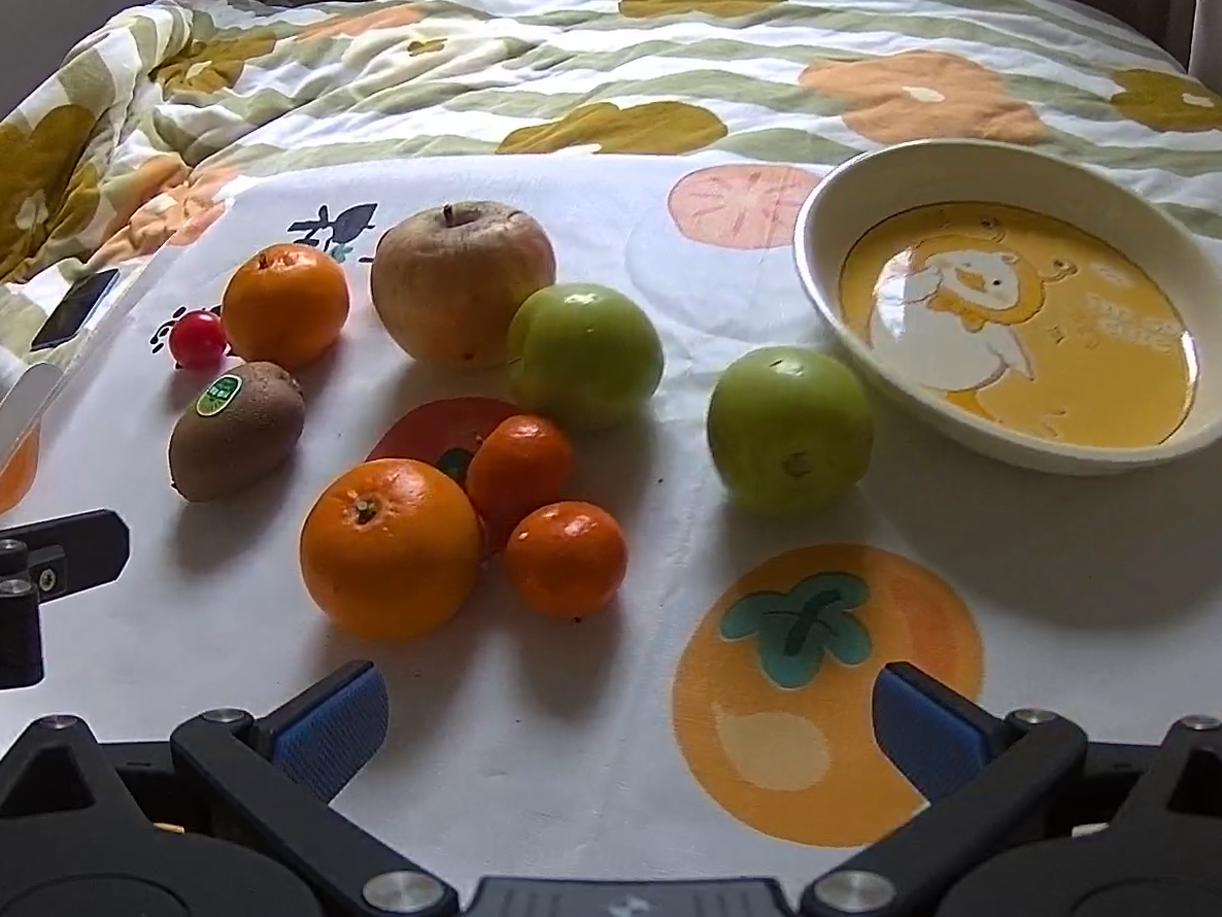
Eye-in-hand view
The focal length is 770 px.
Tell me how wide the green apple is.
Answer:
approx. 0.050 m
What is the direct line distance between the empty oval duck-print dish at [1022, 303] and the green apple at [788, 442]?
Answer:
approx. 0.152 m
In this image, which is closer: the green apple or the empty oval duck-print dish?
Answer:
the green apple
